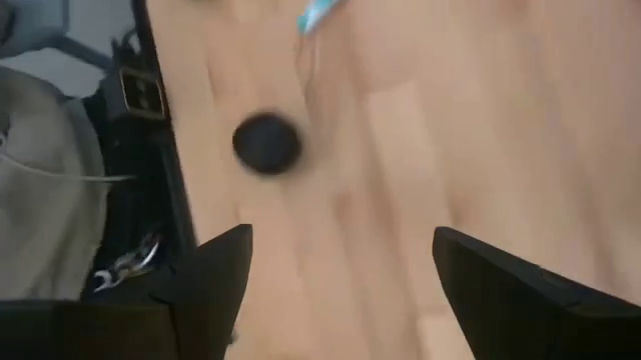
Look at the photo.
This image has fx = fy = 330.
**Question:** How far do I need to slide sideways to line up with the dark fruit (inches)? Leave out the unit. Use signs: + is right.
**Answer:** -2.0

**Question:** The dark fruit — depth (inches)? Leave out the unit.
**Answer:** 10.0

